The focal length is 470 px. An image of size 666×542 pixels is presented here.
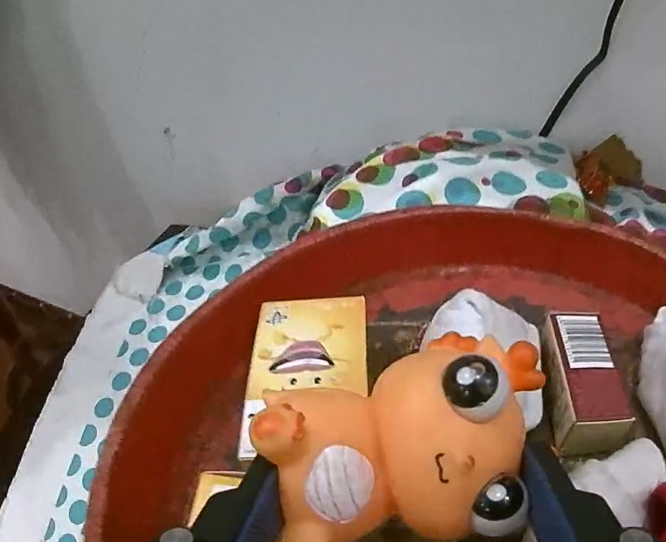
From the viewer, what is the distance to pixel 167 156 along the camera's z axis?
58.4 cm

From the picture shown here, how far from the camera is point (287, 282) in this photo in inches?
9.66

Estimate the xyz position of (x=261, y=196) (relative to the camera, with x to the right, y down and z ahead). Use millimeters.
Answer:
(-77, -79, 487)

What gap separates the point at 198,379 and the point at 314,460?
13.1 cm

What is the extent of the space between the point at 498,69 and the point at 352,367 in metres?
0.294

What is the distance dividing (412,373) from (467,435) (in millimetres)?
20

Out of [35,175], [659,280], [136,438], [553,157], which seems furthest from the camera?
[35,175]

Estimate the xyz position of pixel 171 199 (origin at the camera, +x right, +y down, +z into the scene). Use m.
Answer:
(-0.233, -0.105, 0.638)

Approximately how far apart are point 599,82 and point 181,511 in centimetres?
40.7

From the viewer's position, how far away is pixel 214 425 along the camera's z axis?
210 millimetres

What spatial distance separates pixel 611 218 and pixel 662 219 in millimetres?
51

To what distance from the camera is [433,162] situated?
31.6cm

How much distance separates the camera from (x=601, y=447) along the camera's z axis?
16.3 cm

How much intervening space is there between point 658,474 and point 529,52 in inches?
12.92

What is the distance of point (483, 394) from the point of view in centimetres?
9.3

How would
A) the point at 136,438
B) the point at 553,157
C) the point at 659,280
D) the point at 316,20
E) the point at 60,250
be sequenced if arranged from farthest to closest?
the point at 60,250
the point at 316,20
the point at 553,157
the point at 659,280
the point at 136,438

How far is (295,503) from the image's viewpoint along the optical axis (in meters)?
0.096

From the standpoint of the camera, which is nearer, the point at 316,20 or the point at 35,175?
the point at 316,20

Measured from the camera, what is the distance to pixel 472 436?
93 mm

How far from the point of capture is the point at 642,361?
18.2 cm

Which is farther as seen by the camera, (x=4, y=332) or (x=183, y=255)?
(x=4, y=332)

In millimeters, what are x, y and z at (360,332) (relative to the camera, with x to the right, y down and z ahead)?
(12, 27, 204)

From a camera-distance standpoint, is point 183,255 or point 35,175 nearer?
point 183,255
